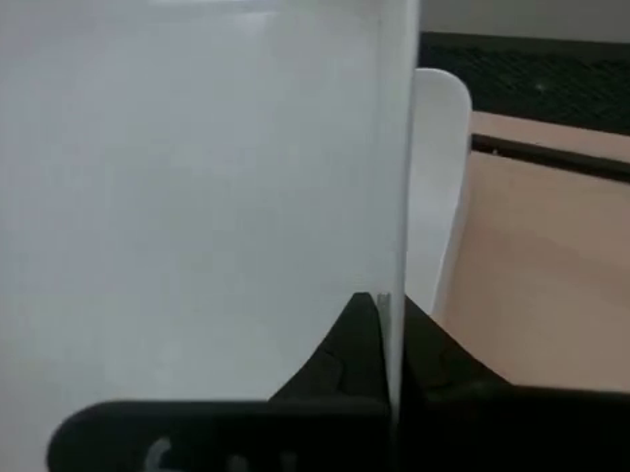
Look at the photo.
Q1. What distance separates point <592, 187> from the camera?
A1. 24.6 cm

Q2. How far away from the viewer does point <201, 175> sit?
A2. 18.1 cm

Q3. For this image, determine the depth of point <510, 346>.
A3. 23.6 cm

Q4. Is point <606, 331> nearer the camera than point <194, 80>, or is it the reverse?
A4. point <194, 80>

